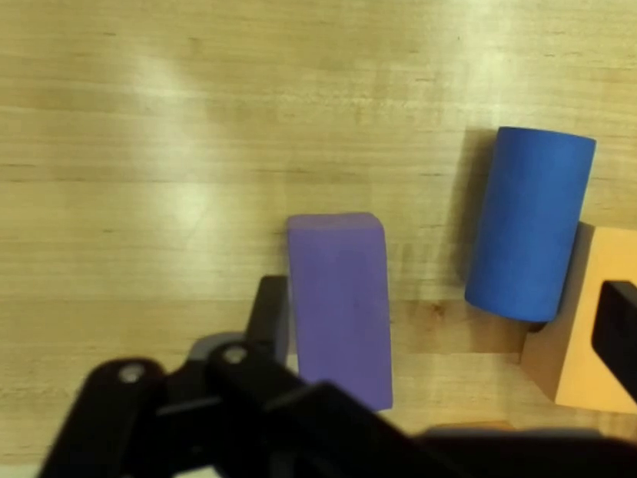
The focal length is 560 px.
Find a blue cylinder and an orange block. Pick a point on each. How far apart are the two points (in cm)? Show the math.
Blue cylinder: pixel (543, 158), depth ≈ 21.5 cm
Orange block: pixel (618, 254), depth ≈ 22.2 cm
Difference across the image ≈ 4.9 cm
Depth difference = 22.2 - 21.5 = 0.7 cm
Straight-line distance = √(difference across the image² + depth difference²) = √(4.9² + 0.7²) = 4.9 cm
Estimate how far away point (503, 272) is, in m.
0.22
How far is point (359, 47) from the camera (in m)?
0.24
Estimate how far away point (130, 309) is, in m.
0.25
